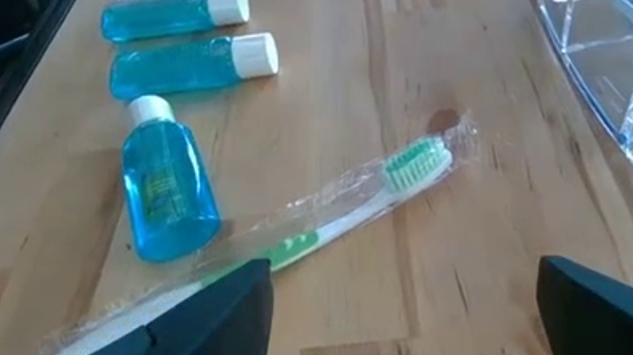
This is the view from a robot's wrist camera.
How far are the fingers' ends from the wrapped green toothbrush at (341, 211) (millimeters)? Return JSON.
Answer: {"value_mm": 112}
